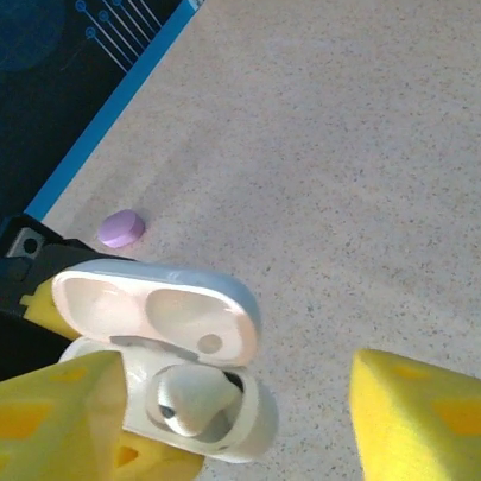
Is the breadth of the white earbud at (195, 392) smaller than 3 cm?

yes

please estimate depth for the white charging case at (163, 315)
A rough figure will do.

11 cm

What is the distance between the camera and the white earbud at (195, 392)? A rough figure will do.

10 cm

